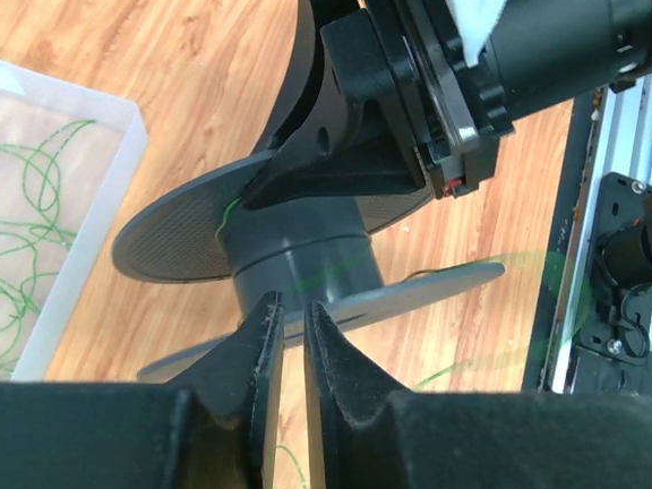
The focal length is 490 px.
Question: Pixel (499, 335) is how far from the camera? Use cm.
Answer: around 48.4 centimeters

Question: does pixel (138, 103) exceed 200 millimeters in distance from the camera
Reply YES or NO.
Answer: YES

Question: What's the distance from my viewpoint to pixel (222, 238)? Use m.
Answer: around 0.255 meters

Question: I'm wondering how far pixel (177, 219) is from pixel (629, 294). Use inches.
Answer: around 18.5 inches

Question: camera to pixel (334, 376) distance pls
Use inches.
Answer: around 3.4 inches

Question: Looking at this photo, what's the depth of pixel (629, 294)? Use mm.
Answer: around 501 millimeters

